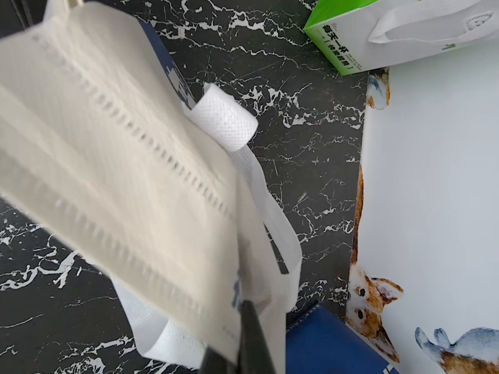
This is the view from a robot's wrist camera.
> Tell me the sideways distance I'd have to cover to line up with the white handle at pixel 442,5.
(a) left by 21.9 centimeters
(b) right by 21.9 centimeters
b
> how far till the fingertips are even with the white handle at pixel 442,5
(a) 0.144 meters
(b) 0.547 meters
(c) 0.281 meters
c
